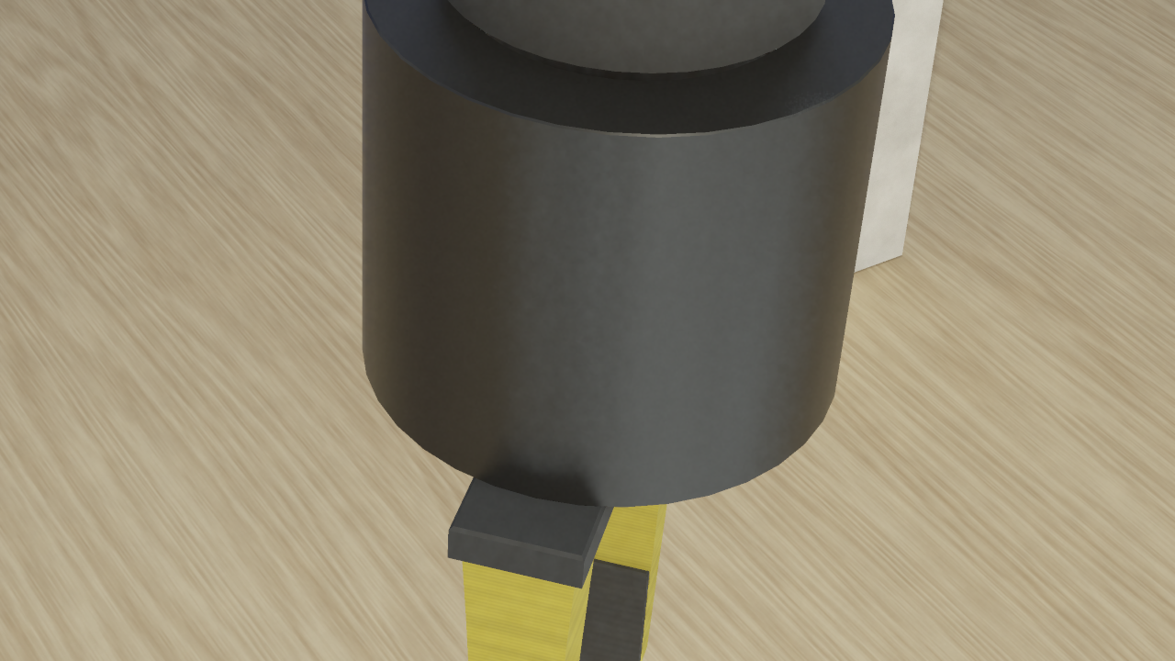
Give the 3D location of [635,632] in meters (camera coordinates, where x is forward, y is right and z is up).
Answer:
(0.419, 0.009, -0.054)

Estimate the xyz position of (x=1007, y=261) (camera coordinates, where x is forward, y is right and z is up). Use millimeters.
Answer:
(2224, 395, 65)

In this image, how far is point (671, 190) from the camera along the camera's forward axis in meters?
0.288

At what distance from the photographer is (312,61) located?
2.446 metres

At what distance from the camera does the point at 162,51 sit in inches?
96.33

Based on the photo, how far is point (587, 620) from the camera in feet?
1.378

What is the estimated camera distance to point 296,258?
7.118 ft

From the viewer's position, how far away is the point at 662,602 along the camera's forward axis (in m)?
1.833

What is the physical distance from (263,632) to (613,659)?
139.4 cm

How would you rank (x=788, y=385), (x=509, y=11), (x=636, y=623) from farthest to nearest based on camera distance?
1. (x=636, y=623)
2. (x=788, y=385)
3. (x=509, y=11)

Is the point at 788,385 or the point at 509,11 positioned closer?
the point at 509,11

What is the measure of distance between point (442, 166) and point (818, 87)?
0.048m

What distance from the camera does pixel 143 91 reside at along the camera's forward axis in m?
2.384

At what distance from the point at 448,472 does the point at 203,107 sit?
0.605 m

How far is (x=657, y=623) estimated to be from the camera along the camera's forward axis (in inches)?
71.43

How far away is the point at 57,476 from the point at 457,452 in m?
1.647

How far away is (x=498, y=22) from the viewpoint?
0.291 metres

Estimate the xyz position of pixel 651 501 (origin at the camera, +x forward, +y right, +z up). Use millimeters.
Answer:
(320, 9, -23)

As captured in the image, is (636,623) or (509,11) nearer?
(509,11)

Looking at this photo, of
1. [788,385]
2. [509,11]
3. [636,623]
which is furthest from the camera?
[636,623]

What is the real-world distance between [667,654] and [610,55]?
1529 millimetres

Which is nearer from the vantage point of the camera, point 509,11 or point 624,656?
point 509,11
